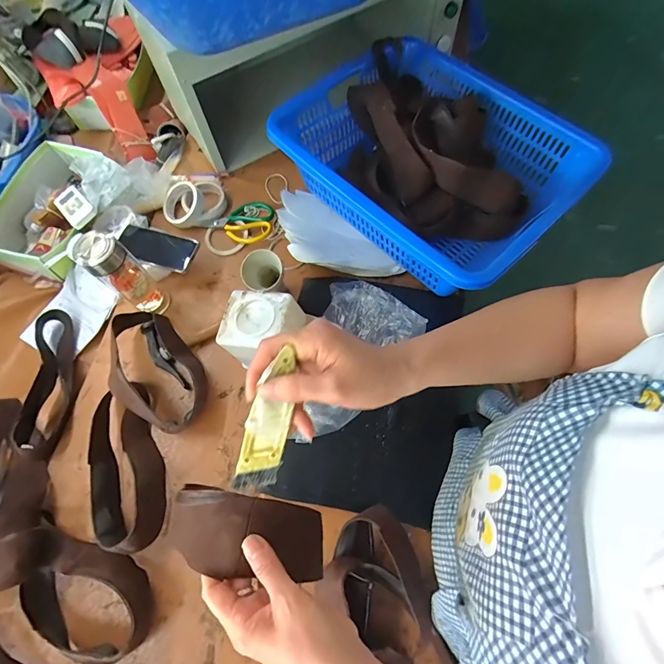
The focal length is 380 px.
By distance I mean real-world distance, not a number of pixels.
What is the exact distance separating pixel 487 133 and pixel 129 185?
71.7cm

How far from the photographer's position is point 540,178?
27.65 inches

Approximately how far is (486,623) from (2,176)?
1.161 metres

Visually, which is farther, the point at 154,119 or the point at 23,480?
the point at 154,119

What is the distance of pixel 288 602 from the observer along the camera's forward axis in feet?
0.941

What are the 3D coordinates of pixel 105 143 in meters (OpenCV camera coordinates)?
(-0.575, -0.477, 0.957)

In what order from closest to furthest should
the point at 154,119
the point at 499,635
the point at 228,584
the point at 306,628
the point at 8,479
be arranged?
the point at 499,635, the point at 306,628, the point at 228,584, the point at 8,479, the point at 154,119

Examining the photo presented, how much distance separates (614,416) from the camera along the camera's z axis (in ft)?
0.731

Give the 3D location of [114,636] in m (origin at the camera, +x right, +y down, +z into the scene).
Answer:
(-0.326, 0.456, 0.565)

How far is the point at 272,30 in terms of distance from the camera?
58.9 cm

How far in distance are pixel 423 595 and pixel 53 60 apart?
1.303 metres

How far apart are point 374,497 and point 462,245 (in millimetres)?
502

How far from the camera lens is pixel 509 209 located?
672mm

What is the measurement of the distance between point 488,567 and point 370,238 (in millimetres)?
588

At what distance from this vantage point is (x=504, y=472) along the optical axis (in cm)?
27.3

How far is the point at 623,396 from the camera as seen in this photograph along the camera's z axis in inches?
8.81

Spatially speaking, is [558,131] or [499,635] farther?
[558,131]

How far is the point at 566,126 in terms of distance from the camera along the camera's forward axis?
651 mm

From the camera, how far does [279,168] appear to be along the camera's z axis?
2.900 ft

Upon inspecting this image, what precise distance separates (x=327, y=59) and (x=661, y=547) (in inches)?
52.03

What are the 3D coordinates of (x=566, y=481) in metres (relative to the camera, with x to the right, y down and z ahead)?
(0.133, 0.084, 0.214)

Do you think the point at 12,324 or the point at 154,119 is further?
the point at 154,119

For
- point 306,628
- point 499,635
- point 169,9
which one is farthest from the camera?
point 169,9
